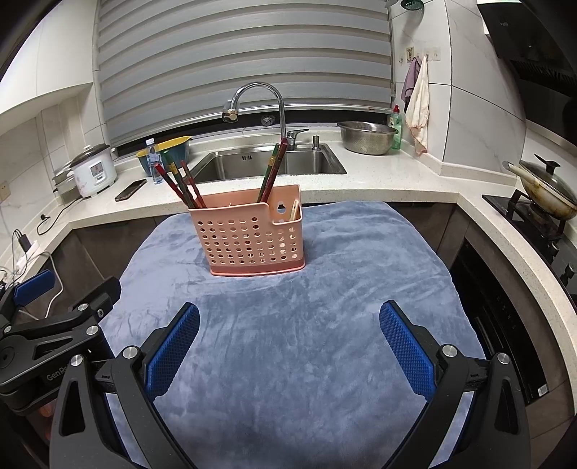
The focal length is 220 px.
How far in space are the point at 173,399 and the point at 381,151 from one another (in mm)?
1002

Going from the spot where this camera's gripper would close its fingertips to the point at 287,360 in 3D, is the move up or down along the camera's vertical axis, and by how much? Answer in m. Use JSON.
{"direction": "down", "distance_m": 0.122}

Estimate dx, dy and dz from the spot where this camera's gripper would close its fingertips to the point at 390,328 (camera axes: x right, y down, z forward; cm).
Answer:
(4.6, 0.4, -3.6)

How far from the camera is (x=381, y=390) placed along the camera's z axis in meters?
0.220

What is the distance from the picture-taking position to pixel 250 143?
1021mm

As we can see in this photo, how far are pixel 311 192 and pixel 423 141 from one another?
56.3cm

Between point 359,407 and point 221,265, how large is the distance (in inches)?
12.95

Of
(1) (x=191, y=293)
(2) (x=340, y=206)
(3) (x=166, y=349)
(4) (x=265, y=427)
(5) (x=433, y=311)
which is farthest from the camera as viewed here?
(2) (x=340, y=206)

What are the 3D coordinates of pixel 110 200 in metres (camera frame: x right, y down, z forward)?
(-0.738, -0.174, 0.688)

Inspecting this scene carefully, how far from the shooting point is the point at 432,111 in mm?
620

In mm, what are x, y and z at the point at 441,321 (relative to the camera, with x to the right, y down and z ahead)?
(239, 123, 277)

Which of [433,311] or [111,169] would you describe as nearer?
[433,311]

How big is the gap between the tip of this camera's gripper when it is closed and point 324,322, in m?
0.209

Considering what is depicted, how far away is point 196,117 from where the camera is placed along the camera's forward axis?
96.6 cm

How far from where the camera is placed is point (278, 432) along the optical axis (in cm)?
19.3

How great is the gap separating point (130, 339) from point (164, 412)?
152 millimetres

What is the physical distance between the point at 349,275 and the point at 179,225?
1.542 feet

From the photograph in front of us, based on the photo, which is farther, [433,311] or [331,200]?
[331,200]

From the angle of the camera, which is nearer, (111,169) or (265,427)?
(265,427)

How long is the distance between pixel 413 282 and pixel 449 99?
66.9cm

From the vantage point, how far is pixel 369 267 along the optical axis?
39.5 cm

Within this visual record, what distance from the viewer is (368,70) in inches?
32.47

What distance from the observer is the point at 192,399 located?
0.223m

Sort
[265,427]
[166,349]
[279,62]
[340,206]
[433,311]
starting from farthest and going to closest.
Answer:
1. [279,62]
2. [340,206]
3. [433,311]
4. [265,427]
5. [166,349]

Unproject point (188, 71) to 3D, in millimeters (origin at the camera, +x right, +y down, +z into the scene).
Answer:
(-514, -870, 798)

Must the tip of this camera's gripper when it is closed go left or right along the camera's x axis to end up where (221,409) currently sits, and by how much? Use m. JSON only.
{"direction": "left", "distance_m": 0.088}

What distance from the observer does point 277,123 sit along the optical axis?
1.049 m
